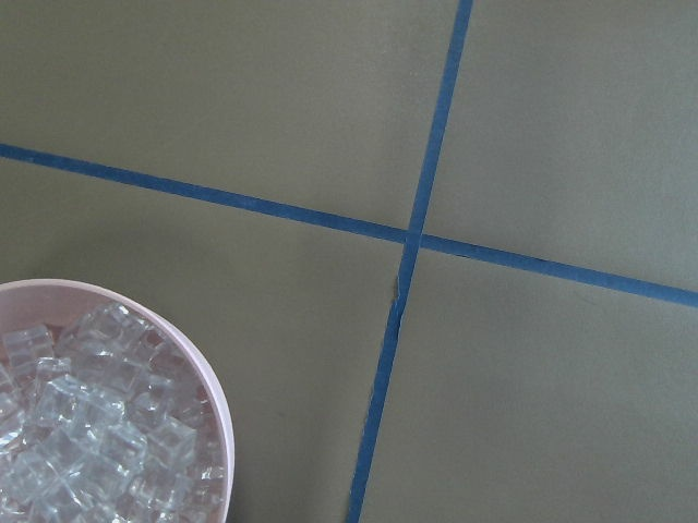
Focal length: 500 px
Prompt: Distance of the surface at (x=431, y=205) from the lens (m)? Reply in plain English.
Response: In this image, the depth of the surface at (x=431, y=205) is roughly 0.359 meters.

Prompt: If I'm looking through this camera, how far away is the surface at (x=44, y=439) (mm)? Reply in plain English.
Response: The camera sees the surface at (x=44, y=439) at a depth of 300 millimeters.

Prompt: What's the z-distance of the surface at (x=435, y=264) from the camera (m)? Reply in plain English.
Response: Relative to the camera, the surface at (x=435, y=264) sits at a depth of 0.355 meters.

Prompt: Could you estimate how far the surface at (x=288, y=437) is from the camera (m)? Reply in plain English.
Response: The surface at (x=288, y=437) is at a depth of 0.348 meters.

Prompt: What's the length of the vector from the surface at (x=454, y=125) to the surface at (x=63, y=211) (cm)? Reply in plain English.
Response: The distance of the surface at (x=454, y=125) from the surface at (x=63, y=211) is about 29.3 centimeters.

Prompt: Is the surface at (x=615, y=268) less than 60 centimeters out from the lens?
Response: yes

